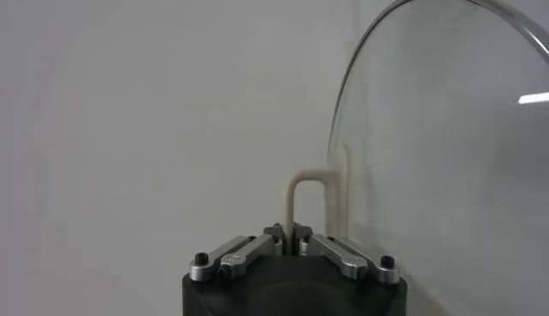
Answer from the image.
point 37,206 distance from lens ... 25.2 inches
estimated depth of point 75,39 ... 22.9 inches
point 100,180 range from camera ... 24.3 inches
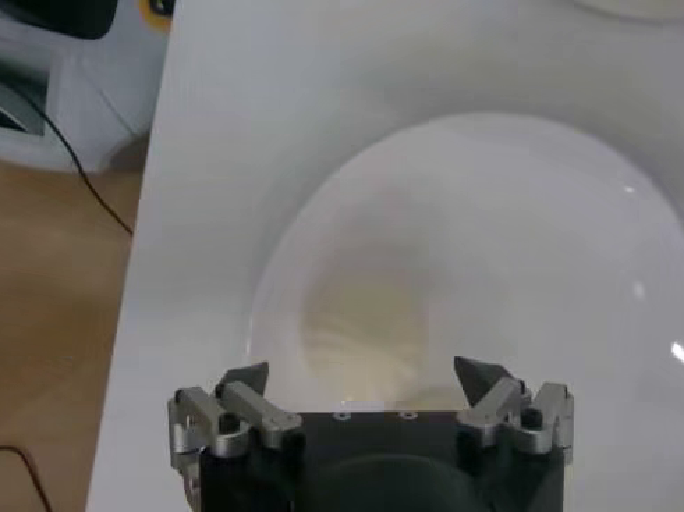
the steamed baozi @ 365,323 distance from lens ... 11.6 inches
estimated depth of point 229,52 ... 11.1 inches
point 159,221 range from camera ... 11.2 inches
